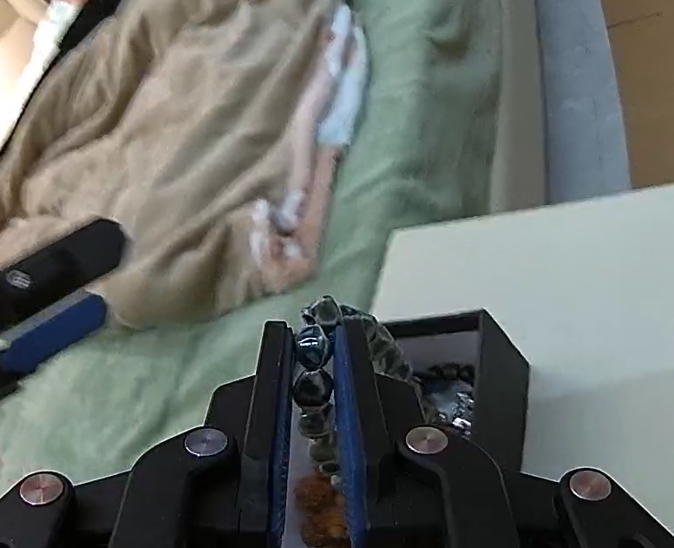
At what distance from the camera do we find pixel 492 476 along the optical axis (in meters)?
0.075

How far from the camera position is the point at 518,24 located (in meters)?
0.749

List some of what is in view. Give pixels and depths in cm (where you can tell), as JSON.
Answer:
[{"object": "dark grey-green beaded bracelet", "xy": [310, 359]}, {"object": "black box", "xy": [500, 360], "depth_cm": 19.7}]

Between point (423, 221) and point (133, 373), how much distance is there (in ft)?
0.894

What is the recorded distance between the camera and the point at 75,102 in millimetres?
724

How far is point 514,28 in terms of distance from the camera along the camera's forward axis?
2.371 ft

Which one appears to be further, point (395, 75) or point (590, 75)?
point (590, 75)

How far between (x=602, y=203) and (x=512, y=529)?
8.92 inches

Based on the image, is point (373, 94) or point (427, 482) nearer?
point (427, 482)

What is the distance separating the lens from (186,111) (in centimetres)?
50.1

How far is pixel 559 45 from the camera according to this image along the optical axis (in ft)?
3.200

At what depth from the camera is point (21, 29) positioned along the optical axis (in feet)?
6.260

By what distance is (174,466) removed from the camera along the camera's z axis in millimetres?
73

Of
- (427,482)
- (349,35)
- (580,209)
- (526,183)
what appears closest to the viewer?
(427,482)

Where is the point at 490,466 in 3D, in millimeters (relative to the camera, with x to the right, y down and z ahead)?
(24, 30, 77)

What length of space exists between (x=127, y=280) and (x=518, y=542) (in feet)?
1.235

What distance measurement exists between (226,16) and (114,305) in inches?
14.21

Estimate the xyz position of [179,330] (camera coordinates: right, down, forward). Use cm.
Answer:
(-12.7, 4.8, 42.3)
